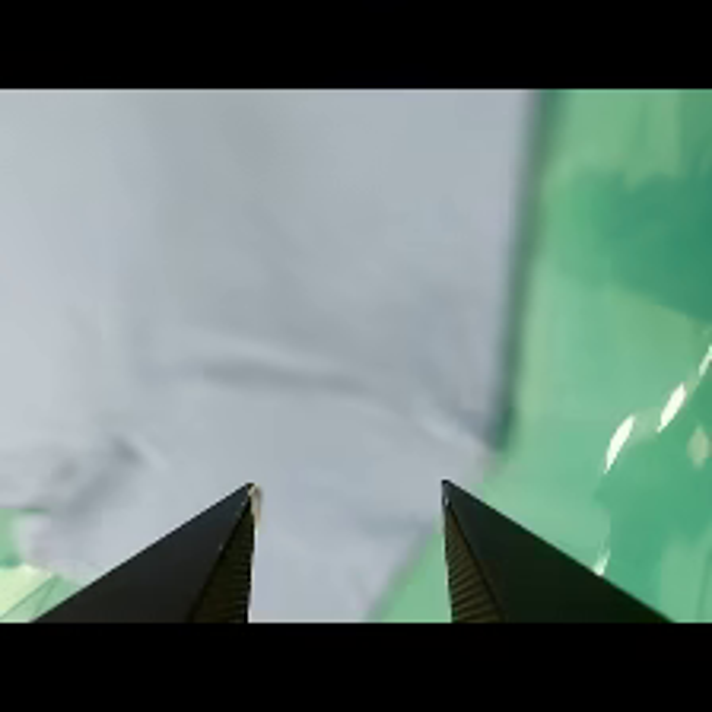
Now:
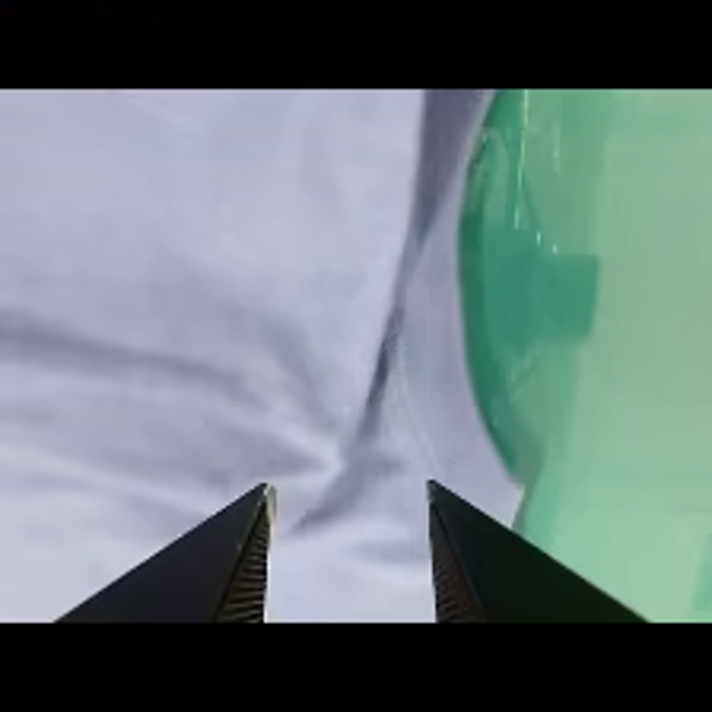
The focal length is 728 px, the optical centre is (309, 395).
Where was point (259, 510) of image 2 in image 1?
on the gripper
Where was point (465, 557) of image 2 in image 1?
on the gripper
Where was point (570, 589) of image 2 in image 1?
on the gripper
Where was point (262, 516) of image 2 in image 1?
on the gripper
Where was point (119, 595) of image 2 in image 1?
on the gripper
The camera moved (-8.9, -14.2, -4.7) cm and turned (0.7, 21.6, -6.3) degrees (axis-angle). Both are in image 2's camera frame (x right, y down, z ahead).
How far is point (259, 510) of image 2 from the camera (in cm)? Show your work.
Match in image 1: it moves with the camera, so can't triangulate
Depth by eye ≈ 14.9 cm
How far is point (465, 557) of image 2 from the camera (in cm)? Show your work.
Match in image 1: it moves with the camera, so can't triangulate
Depth by eye ≈ 13.2 cm
